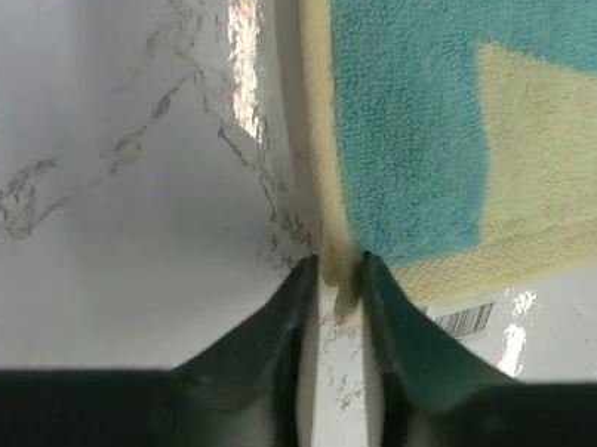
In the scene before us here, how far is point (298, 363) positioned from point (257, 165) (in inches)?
2.39

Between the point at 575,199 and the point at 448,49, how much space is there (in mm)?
68

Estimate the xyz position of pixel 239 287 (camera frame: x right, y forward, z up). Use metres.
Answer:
(-0.015, 0.152, -0.016)

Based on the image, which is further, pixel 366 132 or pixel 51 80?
pixel 366 132

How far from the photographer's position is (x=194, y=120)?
129 millimetres

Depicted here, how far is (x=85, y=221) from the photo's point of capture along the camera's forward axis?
13.0 cm

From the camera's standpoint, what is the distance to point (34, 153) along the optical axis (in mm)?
121

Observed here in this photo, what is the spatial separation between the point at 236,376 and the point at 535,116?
4.58 inches

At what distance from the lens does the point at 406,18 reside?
131 millimetres

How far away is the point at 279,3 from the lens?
125 millimetres

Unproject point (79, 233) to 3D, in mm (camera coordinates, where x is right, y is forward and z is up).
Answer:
(-48, 131, -2)

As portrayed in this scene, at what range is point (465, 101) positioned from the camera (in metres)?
0.144

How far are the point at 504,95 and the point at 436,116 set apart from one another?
0.83 inches

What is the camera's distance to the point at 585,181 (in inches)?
6.65

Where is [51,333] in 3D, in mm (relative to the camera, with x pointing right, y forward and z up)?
(-57, 139, -25)

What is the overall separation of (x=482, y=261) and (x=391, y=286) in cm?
5.8

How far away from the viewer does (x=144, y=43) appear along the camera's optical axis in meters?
0.119

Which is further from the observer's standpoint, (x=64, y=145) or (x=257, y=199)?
(x=257, y=199)

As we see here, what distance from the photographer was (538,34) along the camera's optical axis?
14.4 centimetres

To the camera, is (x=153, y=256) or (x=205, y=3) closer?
(x=205, y=3)

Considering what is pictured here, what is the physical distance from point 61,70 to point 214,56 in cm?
3.0
